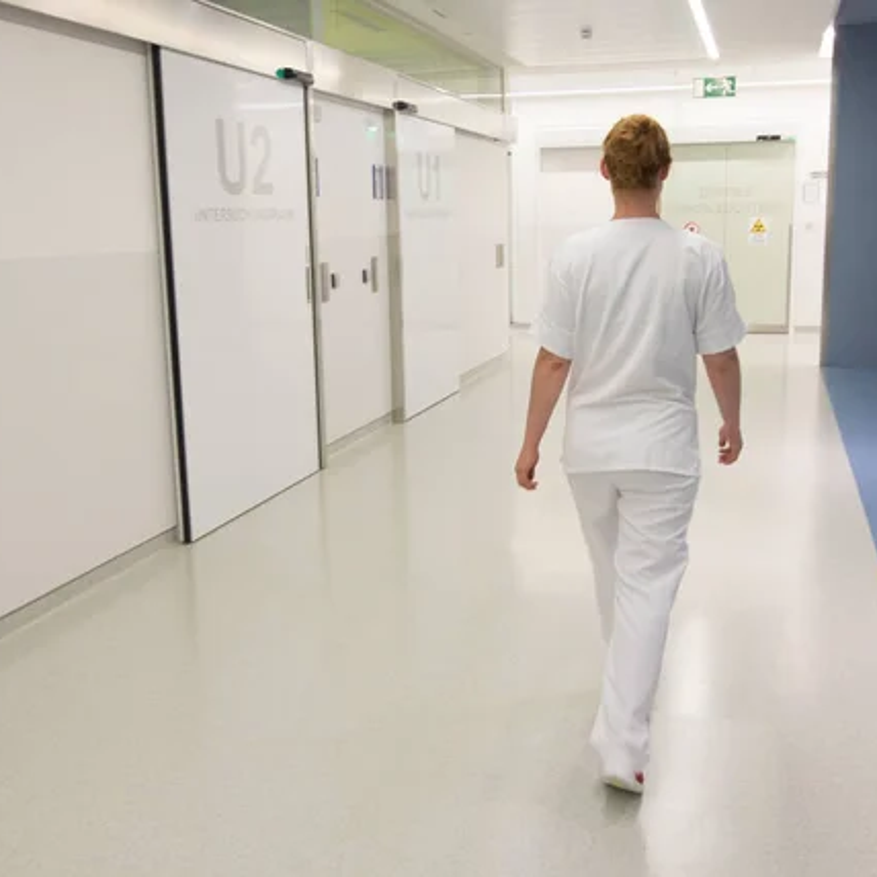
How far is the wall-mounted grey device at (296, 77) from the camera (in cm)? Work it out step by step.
Edges: (276, 71), (313, 81)
True size ≈ 21.9 cm
Apparent size = √((313 − 276)² + (81 − 71)²) = 38 px
Focal length ≈ 1130 px
Distance from the camera = focal length × true size / apparent size = 1130 × 21.9 / 38 = 651.2 cm
